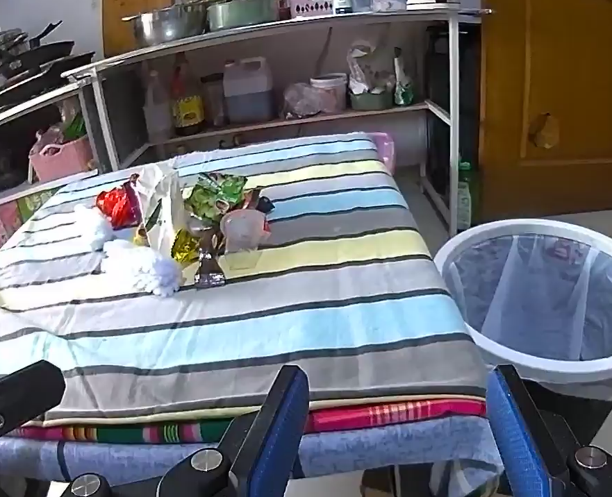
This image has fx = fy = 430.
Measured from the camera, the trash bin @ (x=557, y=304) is 45.3 cm away.
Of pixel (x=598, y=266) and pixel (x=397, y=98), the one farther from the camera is pixel (x=397, y=98).
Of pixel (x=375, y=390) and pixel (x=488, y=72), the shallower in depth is pixel (x=375, y=390).
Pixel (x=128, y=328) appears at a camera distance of 32.4 cm.
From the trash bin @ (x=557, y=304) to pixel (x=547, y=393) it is 20.7 cm.
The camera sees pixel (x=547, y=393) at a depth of 28.8 cm.
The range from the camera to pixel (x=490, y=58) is 110.3 cm.
